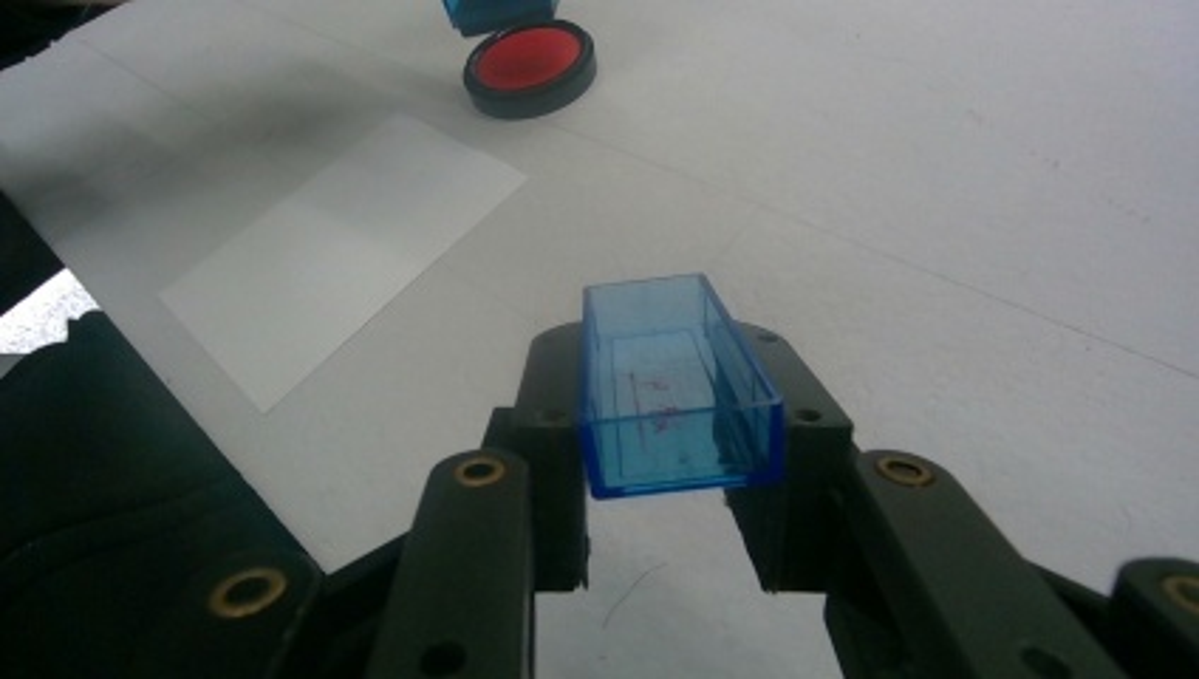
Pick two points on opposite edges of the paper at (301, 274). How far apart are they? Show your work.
Actual size ≈ 14.5 cm
Opposite edges: (213, 353), (451, 140)
Apparent size = sqrt((451 - 213)^2 + (353 - 140)^2) = 319 px
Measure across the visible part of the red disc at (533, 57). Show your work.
Actual size ≈ 5.6 cm
Opposite edges: (475, 69), (580, 48)
Apparent size = sqrt((580 - 475)^2 + (69 - 48)^2) = 107 px
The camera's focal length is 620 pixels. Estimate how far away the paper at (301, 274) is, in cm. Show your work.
Depth = focal length * actual size / apparent size = 620 * 14.5 / 319 = 28.2 cm
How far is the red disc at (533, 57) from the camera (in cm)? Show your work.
Depth = focal length * actual size / apparent size = 620 * 5.6 / 107 = 32.4 cm
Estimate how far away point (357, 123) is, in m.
0.330
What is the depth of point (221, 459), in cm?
22.9
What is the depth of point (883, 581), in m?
0.060
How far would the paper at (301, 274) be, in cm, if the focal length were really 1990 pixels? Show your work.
Depth = focal length * actual size / apparent size = 1990 * 14.5 / 319 = 90.5 cm
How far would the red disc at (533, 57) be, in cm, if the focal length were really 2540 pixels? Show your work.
Depth = focal length * actual size / apparent size = 2540 * 5.6 / 107 = 132.9 cm
